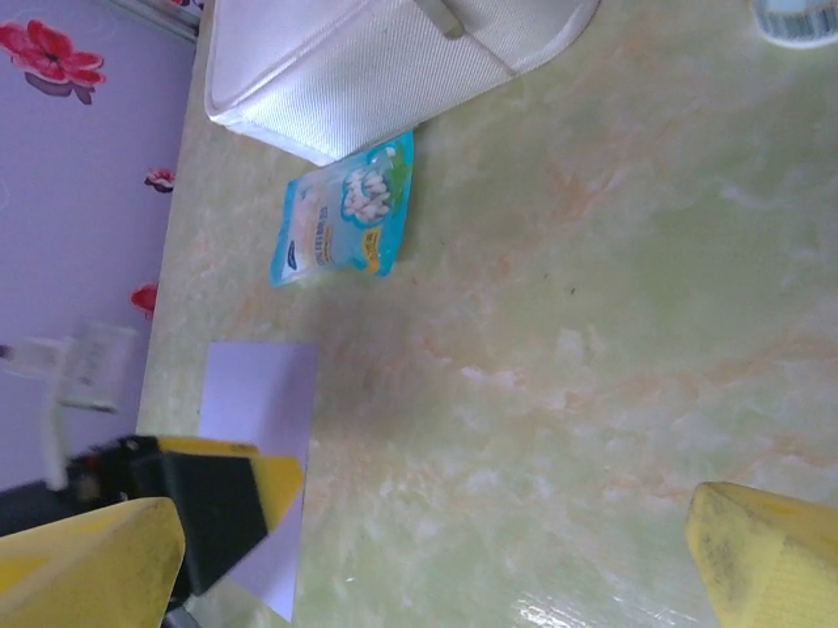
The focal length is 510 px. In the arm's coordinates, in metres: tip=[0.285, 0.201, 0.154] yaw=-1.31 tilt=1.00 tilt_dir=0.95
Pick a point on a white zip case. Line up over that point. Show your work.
White zip case: pixel (380, 52)
Going straight down, the gripper lands at: (700, 477)
Gap right in the image ≈ -0.094 m
Gap up in the image ≈ 0.208 m
Image right, in the arm's axes = (cos(yaw), sin(yaw)) = (cos(-1.31), sin(-1.31)) = (0.258, -0.966)
Image up, in the arm's axes = (-sin(yaw), cos(yaw)) = (0.966, 0.258)
Move = gap right × image right + gap up × image up = -0.094 × (0.258, -0.966) + 0.208 × (0.966, 0.258) = (0.177, 0.144) m
Goal = tip + move = (0.285, 0.201) + (0.177, 0.144) = (0.462, 0.345) m
Length of the move = √(0.177² + 0.144²) = 0.228 m
Lined up to begin with (within 0.02 m)? 0.228 ≥ 0.02, so no
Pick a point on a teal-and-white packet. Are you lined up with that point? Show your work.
Teal-and-white packet: pixel (347, 209)
Going straight down, the gripper lands at: (700, 477)
Gap right in the image ≈ -0.183 m
Gap up in the image ≈ 0.170 m
Image right, in the arm's axes = (cos(yaw), sin(yaw)) = (cos(-1.31), sin(-1.31)) = (0.258, -0.966)
Image up, in the arm's axes = (-sin(yaw), cos(yaw)) = (0.966, 0.258)
Move = gap right × image right + gap up × image up = -0.183 × (0.258, -0.966) + 0.170 × (0.966, 0.258) = (0.117, 0.221) m
Goal = tip + move = (0.285, 0.201) + (0.117, 0.221) = (0.402, 0.422) m
Length of the move = √(0.117² + 0.221²) = 0.250 m
Lined up (within 0.02 m)? 0.250 ≥ 0.02, so no
